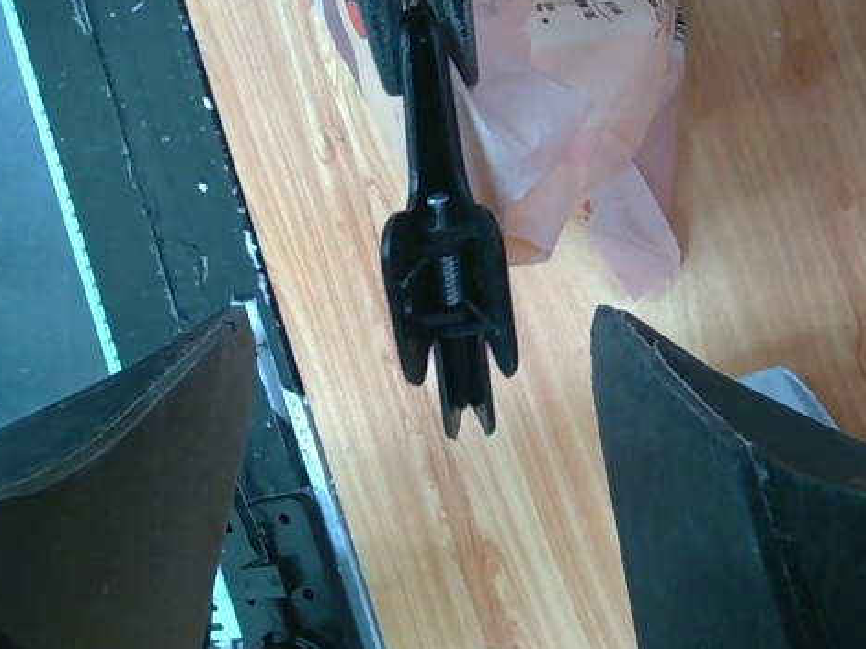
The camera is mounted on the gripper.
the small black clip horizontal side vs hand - Right.
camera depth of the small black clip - 15.2 centimetres.
